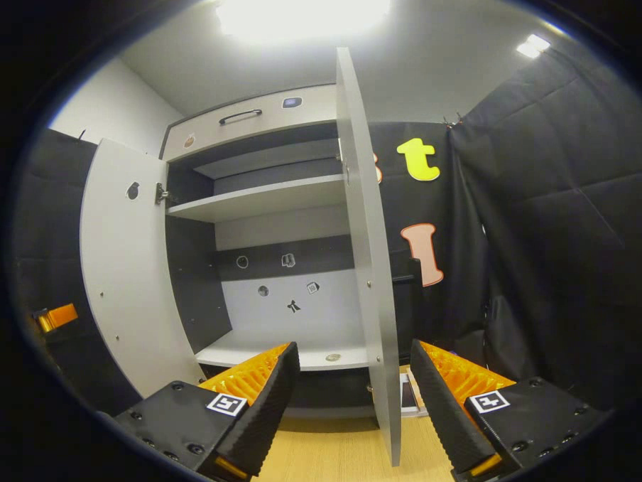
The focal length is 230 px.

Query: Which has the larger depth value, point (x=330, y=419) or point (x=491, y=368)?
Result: point (x=491, y=368)
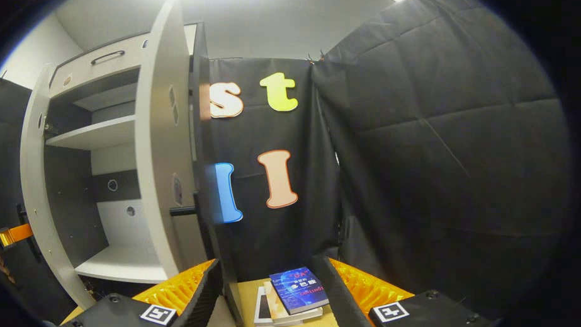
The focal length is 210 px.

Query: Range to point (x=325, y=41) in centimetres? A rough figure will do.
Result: 118 centimetres
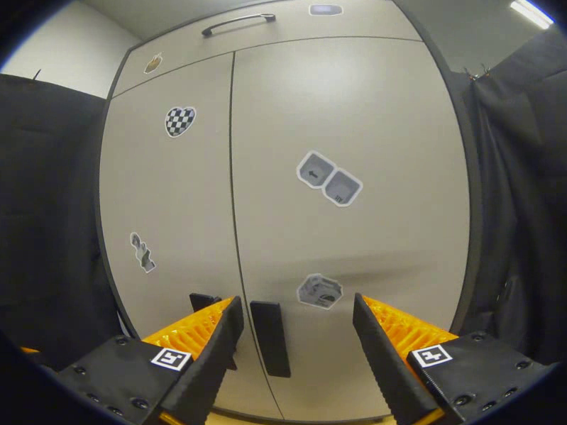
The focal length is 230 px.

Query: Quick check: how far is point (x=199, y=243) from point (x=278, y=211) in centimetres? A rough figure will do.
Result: 11 centimetres
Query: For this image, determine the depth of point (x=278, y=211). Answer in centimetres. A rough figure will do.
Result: 23 centimetres
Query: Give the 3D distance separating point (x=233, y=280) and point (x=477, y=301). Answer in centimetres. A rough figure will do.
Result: 30 centimetres
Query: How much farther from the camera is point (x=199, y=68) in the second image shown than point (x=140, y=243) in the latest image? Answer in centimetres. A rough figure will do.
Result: 10 centimetres
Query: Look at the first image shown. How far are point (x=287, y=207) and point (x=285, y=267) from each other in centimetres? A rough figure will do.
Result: 21 centimetres
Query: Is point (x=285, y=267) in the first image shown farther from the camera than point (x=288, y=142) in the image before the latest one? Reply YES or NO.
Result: NO
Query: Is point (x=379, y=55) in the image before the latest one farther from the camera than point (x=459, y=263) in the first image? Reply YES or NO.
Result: NO
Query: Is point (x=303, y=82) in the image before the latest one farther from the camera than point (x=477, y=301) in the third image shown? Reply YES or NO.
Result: YES
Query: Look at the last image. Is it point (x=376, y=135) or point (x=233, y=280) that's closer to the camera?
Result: point (x=376, y=135)
